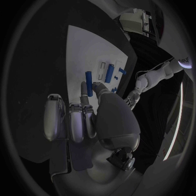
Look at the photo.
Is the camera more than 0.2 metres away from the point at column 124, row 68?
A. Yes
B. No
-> A
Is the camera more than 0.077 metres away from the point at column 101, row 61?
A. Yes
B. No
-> A
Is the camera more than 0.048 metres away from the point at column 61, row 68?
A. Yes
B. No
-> A
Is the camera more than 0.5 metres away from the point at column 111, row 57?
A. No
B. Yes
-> A
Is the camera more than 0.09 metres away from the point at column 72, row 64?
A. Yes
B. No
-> A
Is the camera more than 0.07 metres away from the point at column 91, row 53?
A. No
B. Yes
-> B
